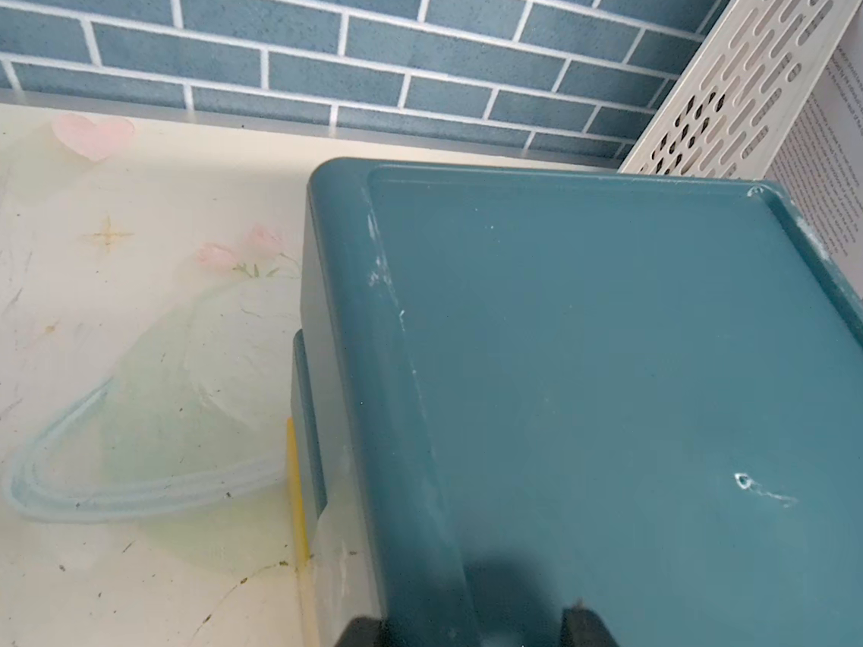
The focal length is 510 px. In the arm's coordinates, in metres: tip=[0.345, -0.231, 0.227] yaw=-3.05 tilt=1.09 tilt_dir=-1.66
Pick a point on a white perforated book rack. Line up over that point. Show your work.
White perforated book rack: pixel (727, 113)
Where the gripper would land: (473, 614)
Offset right in the image ≈ 0.221 m
Offset up in the image ≈ 0.323 m
Image right, in the arm's axes = (cos(yaw), sin(yaw)) = (cos(-3.05), sin(-3.05)) = (-0.996, -0.091)
Image up, in the arm's axes = (-sin(yaw), cos(yaw)) = (0.091, -0.996)
Move = offset right × image right + offset up × image up = 0.221 × (-0.996, -0.091) + 0.323 × (0.091, -0.996) = (-0.191, -0.342) m
Goal = tip + move = (0.345, -0.231) + (-0.191, -0.342) = (0.154, -0.573) m
Distance to move = √((-0.191)² + (-0.342)²) = 0.392 m
Lined up before moving (within 0.02 m)? 0.392 ≥ 0.02, so no
